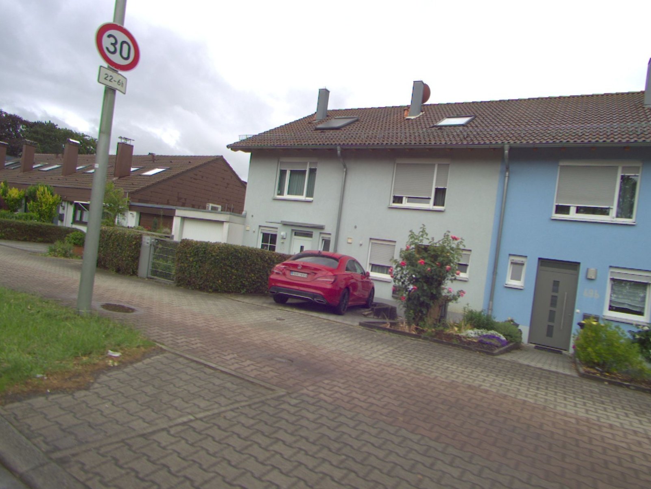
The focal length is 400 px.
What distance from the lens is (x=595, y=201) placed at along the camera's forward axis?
10.5 meters

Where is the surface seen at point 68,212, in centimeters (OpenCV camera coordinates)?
(-1518, -180, 2498)

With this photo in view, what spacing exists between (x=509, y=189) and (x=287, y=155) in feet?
28.0

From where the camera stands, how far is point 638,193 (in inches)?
391

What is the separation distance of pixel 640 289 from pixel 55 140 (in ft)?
295

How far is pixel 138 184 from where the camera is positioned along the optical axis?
22.6 metres

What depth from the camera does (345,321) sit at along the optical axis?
7.72 meters

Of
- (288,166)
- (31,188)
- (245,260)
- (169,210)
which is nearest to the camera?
(245,260)

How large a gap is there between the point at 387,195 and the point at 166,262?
7.41m

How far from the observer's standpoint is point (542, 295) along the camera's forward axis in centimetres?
1105

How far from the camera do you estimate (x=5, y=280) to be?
26.0ft

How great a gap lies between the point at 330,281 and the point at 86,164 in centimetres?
2840

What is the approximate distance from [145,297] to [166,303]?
71cm

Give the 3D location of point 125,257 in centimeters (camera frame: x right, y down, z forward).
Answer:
(-537, 35, 1122)

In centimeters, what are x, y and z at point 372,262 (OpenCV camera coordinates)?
(165, 61, 1402)

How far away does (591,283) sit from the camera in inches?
406

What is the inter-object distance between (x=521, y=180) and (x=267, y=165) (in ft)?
31.9

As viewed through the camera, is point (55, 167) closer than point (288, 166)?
No

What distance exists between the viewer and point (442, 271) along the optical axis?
776 cm

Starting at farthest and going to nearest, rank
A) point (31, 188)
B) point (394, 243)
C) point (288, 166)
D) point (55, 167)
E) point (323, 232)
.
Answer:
point (55, 167) → point (31, 188) → point (288, 166) → point (323, 232) → point (394, 243)

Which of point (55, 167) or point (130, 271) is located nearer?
point (130, 271)

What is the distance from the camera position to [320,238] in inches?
599

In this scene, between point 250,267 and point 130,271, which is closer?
point 250,267
